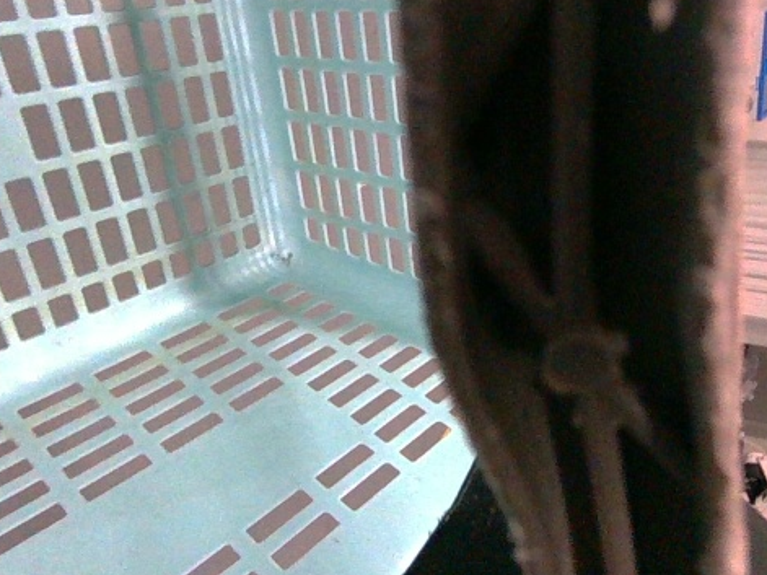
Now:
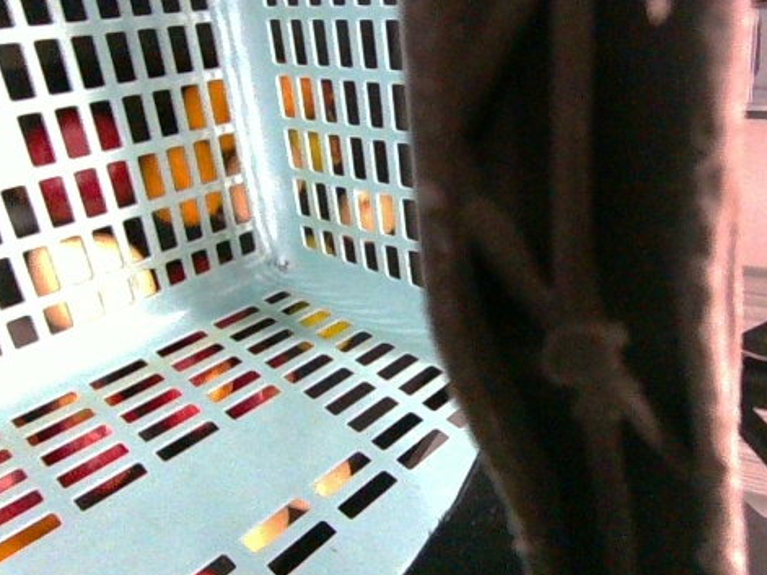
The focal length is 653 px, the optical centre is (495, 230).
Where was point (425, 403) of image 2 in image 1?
[428, 395]
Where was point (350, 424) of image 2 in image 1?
[354, 416]
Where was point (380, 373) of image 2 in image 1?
[383, 366]
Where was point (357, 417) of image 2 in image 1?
[360, 410]
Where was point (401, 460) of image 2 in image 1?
[404, 452]
